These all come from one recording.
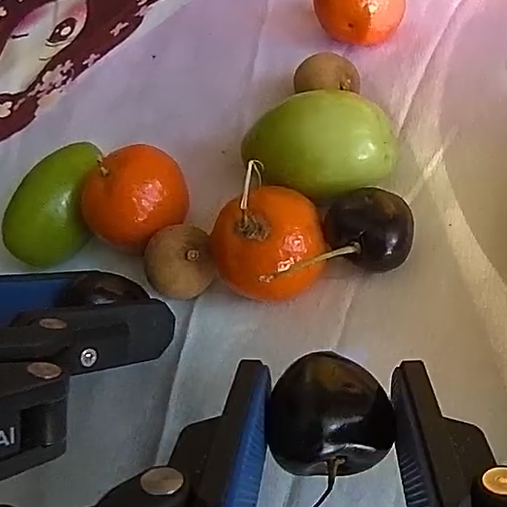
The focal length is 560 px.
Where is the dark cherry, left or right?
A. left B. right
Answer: B
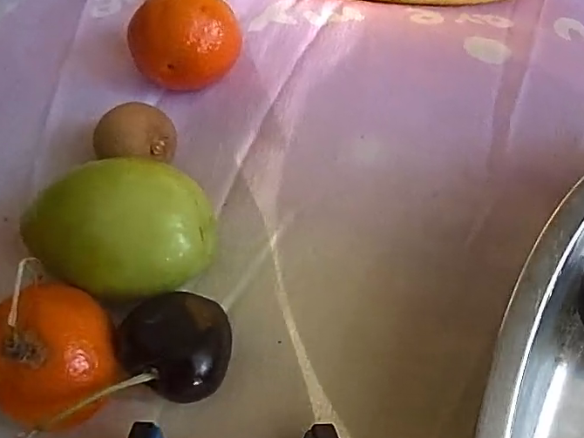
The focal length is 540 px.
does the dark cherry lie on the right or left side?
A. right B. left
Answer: B
